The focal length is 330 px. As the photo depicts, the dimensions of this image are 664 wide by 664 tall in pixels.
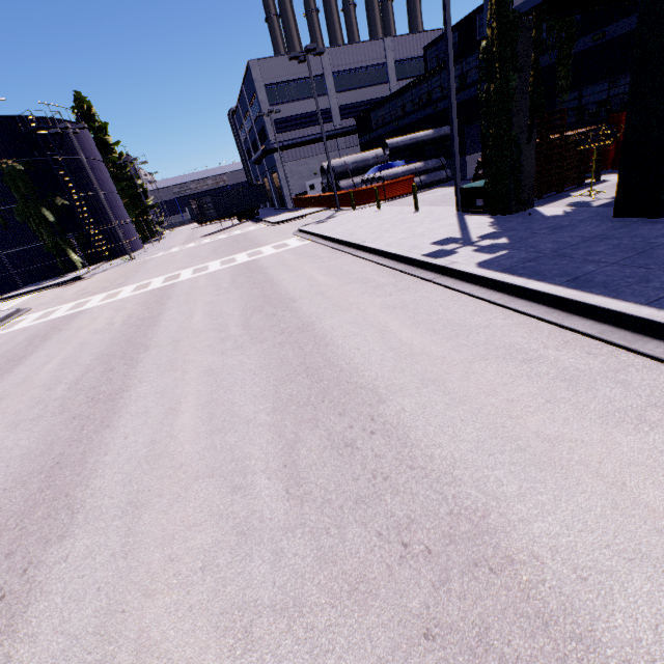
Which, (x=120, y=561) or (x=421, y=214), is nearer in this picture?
(x=120, y=561)

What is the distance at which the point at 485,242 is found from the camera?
8.64m

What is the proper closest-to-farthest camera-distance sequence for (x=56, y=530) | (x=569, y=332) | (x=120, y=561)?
1. (x=120, y=561)
2. (x=56, y=530)
3. (x=569, y=332)

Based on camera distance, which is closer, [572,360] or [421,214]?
[572,360]

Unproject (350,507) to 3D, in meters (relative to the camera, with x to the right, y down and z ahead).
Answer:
(0.17, 1.60, 3.02)

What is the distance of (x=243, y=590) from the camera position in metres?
2.59

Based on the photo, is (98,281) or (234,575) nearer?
(234,575)

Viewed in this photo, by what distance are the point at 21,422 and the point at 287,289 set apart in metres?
6.44

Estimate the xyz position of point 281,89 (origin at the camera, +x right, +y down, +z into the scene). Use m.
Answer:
(-5.59, -26.93, 36.91)

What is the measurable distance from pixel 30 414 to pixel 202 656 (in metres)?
6.27

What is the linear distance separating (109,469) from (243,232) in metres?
27.0

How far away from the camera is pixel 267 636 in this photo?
229cm

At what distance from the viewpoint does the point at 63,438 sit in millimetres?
5219

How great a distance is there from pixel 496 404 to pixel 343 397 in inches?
73.2

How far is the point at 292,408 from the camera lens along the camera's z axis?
4562mm

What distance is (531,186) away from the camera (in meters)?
10.6

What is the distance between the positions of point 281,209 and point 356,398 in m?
44.6

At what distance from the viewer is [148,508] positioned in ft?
11.6

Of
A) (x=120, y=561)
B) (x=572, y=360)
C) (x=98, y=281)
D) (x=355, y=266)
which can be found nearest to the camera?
(x=120, y=561)

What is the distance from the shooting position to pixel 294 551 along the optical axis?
2777mm

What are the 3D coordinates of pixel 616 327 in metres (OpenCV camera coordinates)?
(3.78, -0.06, 4.41)

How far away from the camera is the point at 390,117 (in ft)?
103

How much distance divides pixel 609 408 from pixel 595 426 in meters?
0.34
